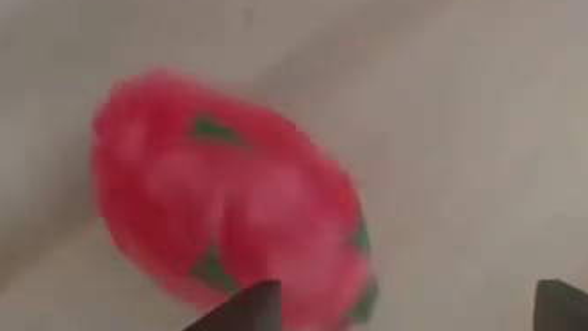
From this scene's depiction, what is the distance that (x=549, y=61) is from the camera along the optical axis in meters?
0.189

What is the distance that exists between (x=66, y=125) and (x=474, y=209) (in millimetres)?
119

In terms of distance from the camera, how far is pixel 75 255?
149mm

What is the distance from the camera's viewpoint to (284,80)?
0.538 feet

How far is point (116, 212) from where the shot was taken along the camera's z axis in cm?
12.9

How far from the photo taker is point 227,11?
16.0 cm

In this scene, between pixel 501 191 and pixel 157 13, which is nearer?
pixel 157 13

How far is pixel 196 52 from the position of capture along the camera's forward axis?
0.158 meters

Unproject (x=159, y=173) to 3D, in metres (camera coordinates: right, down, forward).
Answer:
(-0.027, 0.002, 0.123)

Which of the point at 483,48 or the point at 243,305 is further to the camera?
the point at 483,48

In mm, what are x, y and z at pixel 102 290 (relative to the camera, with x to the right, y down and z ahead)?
(-47, 32, 150)

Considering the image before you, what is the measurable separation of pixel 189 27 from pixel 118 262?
0.063 metres

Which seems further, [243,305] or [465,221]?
[465,221]

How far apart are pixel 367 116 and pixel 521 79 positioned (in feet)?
0.187

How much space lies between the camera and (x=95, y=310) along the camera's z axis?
15.0cm

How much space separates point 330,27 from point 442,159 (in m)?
0.052

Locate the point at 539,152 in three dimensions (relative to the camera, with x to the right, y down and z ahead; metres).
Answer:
(0.083, -0.005, 0.188)

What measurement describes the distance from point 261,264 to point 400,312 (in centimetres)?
6.7

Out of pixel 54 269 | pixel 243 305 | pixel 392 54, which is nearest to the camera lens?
pixel 243 305

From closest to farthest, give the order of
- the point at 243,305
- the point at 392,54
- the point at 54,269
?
the point at 243,305
the point at 54,269
the point at 392,54

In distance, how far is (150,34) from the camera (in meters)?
0.154

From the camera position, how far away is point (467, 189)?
7.09 inches

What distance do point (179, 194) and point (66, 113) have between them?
0.044 metres
